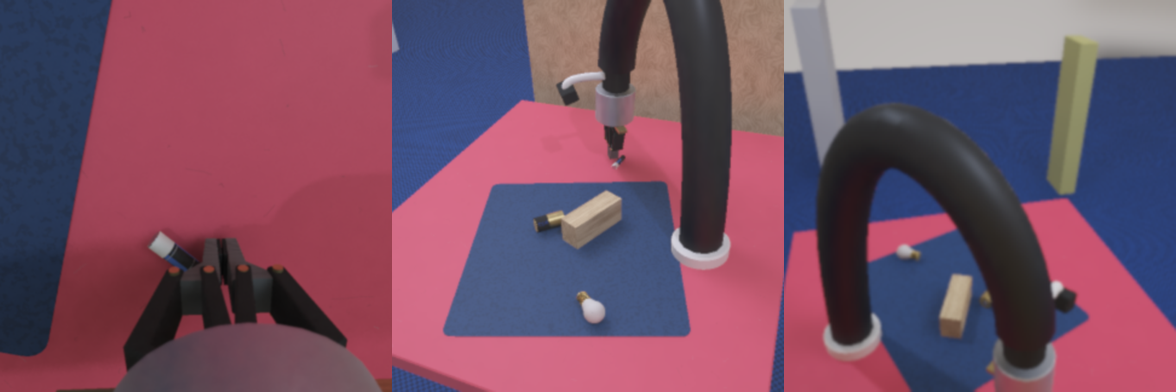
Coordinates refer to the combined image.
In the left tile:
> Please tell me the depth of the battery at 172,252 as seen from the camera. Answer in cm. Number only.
16.6
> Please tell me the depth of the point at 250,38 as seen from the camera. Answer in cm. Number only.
14.3
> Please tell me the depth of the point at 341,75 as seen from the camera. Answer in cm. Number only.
14.9
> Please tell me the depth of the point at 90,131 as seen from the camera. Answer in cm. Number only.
15.4
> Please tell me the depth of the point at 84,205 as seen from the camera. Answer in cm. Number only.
16.6
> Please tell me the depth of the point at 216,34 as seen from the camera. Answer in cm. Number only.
14.2
